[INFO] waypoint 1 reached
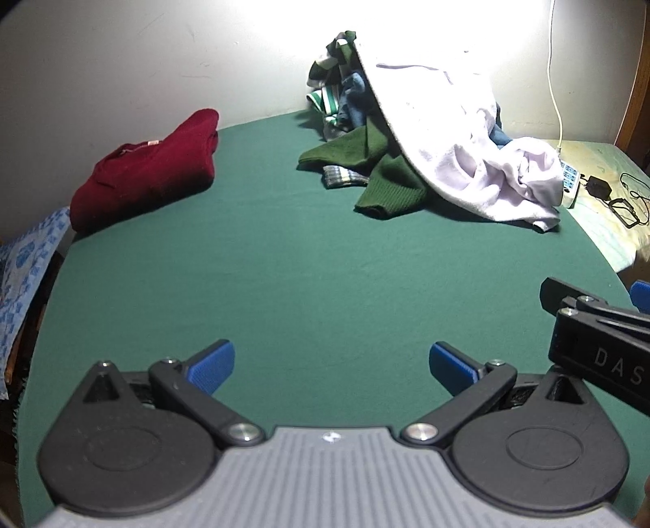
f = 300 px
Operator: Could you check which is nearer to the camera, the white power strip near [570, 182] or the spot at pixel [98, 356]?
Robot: the spot at pixel [98, 356]
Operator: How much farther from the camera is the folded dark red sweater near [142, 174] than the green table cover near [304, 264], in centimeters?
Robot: 7.4 centimetres
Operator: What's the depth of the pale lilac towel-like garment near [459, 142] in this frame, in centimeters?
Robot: 31.6 centimetres
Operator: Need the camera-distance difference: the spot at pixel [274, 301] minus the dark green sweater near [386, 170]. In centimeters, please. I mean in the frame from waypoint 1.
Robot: -6.7 centimetres
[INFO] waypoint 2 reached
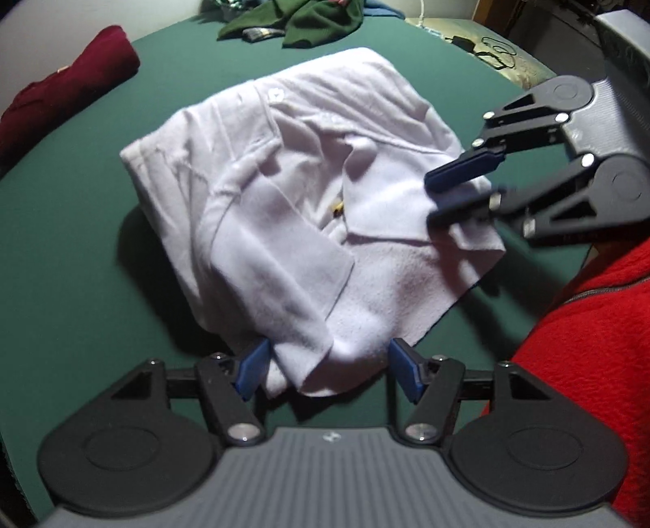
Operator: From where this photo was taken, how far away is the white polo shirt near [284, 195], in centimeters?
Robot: 16.9 centimetres
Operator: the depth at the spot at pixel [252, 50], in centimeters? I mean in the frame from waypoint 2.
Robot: 33.2 centimetres
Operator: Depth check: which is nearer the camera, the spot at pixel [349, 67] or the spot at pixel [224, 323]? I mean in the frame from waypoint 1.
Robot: the spot at pixel [224, 323]
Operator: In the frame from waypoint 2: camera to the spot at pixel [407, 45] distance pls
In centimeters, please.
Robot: 37.6 centimetres
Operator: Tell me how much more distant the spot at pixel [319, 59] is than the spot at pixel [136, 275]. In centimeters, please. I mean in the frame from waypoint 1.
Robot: 9.1 centimetres
